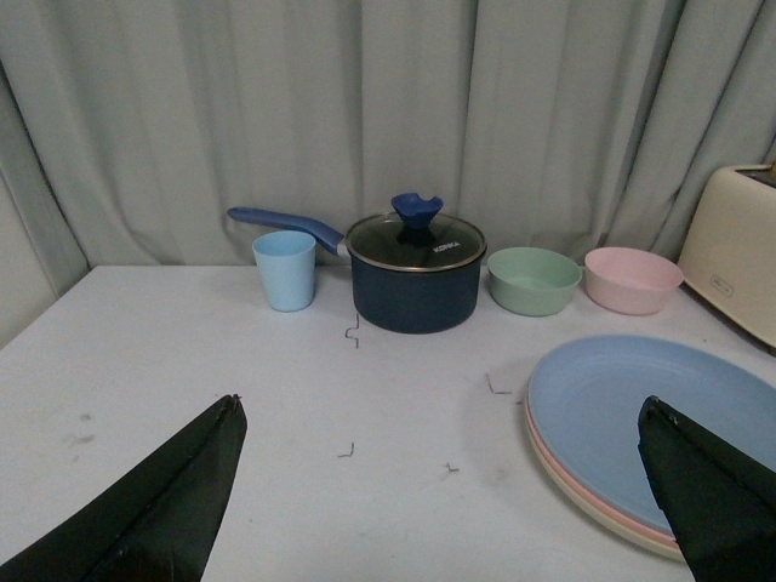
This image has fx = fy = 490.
jaw tip to the blue plate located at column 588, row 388 distance (m): 0.418
